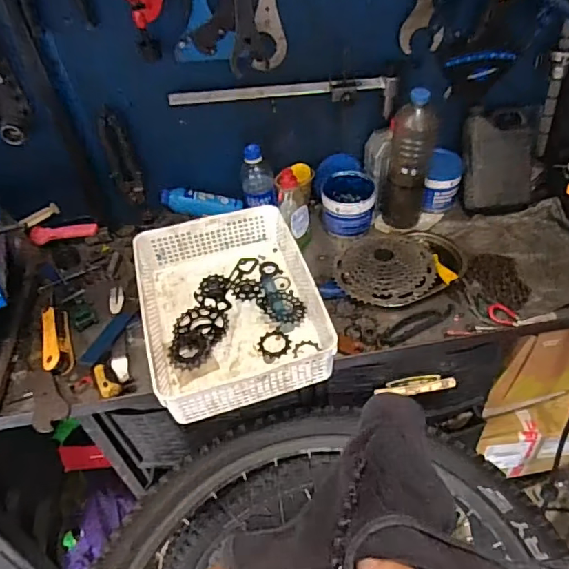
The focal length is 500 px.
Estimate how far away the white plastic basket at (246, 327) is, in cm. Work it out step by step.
Opposite edges: (200, 218), (253, 404)
Physical size across the view ≈ 30.0 cm
Size in pixels = sqrt((253 - 200)^2 + (404 - 218)^2) = 193 px
Distance = focal length * physical size / size in pixels = 500 * 30.0 / 193 = 77.7 cm
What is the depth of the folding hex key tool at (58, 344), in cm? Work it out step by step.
Opposite edges: (54, 307), (56, 373)
Physical size across the view ≈ 10.5 cm
Size in pixels = sqrt((56 - 54)^2 + (373 - 307)^2) = 66 px
Distance = focal length * physical size / size in pixels = 500 * 10.5 / 66 = 79.5 cm
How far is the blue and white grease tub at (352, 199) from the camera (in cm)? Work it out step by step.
Opposite edges: (349, 170), (349, 237)
Physical size across the view ≈ 12.9 cm
Size in pixels = 237 - 170 = 67 px
Distance = focal length * physical size / size in pixels = 500 * 12.9 / 67 = 96.3 cm
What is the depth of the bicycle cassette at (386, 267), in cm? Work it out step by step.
Opposite edges: (335, 272), (436, 272)
Physical size across the view ≈ 17.6 cm
Size in pixels = 436 - 335 = 101 px
Distance = focal length * physical size / size in pixels = 500 * 17.6 / 101 = 87.1 cm
